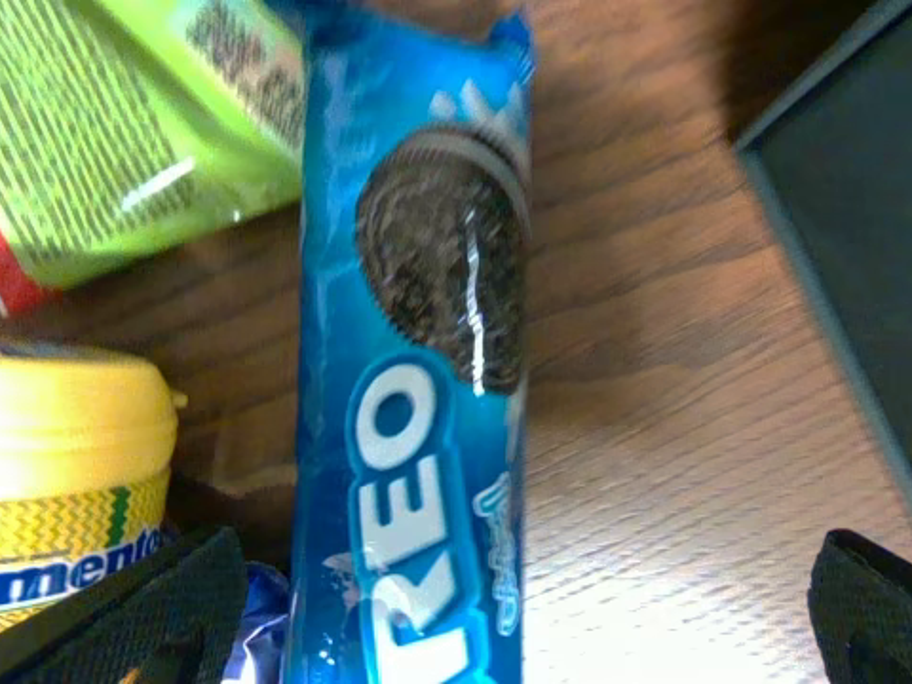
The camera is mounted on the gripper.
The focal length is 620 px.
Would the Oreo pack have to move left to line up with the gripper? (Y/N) N
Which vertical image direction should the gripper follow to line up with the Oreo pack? Down
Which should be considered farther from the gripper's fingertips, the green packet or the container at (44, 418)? The green packet
